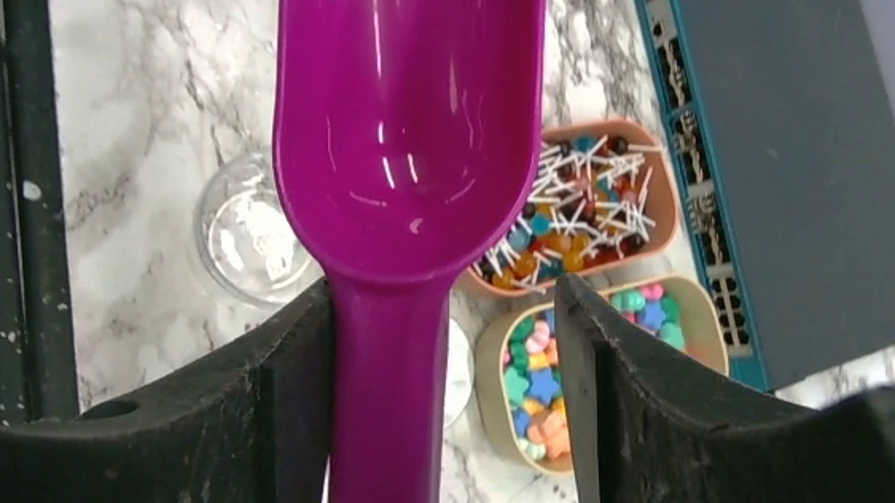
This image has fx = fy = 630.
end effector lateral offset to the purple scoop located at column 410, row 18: left 1.0 centimeters
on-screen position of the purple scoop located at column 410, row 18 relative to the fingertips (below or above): above
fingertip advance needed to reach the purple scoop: 4.6 centimeters
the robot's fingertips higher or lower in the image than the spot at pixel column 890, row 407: higher
